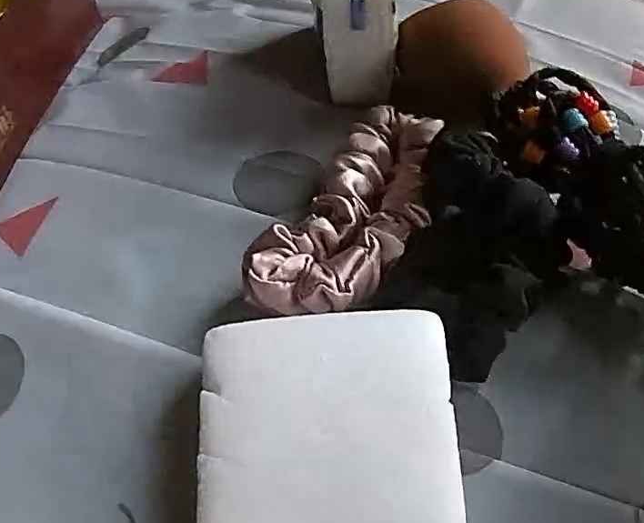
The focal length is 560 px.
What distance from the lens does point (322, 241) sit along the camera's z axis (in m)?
0.15

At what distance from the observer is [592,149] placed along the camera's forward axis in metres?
0.15

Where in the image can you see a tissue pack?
(354, 8)

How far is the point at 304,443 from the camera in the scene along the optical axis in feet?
0.36

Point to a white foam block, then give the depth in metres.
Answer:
(331, 499), 0.103 metres

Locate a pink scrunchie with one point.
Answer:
(336, 226)

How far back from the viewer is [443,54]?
0.18 metres

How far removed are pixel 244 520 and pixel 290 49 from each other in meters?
0.20

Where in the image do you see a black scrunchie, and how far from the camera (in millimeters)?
(481, 226), 143 millimeters

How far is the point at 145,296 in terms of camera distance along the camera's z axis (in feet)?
0.53

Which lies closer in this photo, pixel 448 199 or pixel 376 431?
pixel 376 431

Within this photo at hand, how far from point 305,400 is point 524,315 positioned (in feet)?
0.20

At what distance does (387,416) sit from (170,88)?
175 millimetres

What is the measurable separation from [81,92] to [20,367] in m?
0.14

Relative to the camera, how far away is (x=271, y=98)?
217 millimetres

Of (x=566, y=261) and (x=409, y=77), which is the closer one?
(x=566, y=261)

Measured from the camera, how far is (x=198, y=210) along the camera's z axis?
18.1 centimetres

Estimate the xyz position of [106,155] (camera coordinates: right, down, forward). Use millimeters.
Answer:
(-81, -44, 203)

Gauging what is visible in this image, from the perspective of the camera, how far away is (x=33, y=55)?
0.22 meters

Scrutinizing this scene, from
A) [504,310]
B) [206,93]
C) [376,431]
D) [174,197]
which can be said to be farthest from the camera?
[206,93]

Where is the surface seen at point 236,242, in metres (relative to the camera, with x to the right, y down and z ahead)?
(-0.026, -0.006, 0.171)
